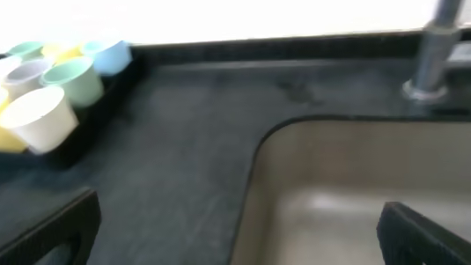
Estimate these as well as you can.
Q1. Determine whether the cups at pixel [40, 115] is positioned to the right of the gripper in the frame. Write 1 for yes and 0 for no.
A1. 0

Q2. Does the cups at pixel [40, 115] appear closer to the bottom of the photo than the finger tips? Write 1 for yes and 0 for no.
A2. 0

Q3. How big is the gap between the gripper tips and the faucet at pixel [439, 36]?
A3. approximately 13.8 in

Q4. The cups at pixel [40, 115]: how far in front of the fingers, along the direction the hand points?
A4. approximately 9.1 in

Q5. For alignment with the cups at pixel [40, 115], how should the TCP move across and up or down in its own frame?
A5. left by 9.8 in; down by 3.8 in

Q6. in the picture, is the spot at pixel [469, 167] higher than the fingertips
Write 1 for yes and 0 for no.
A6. 1

